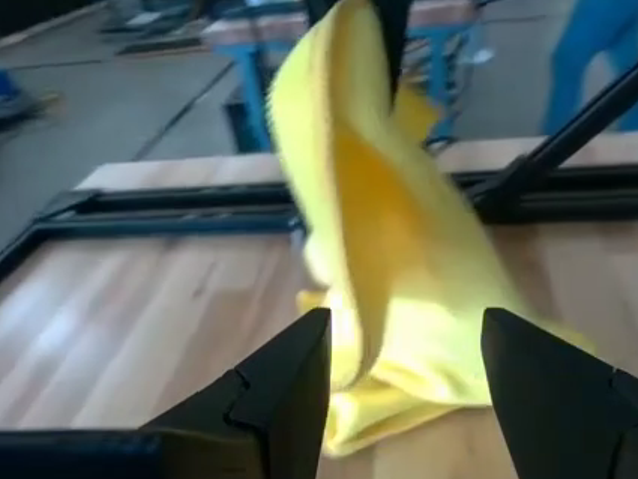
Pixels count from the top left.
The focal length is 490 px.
Input: Can you tell how far the spot at [87, 260] is from the camera in meters?
Output: approximately 0.55 m
Input: I want to know how far the spot at [197, 125] is from the camera. In meters, please.
Output: approximately 3.03 m
Input: How far away from the viewer does the spot at [631, 332] sit in meters?
Output: approximately 0.33 m
Input: What distance separates the spot at [572, 358] from the camera in meters?
Output: approximately 0.07 m
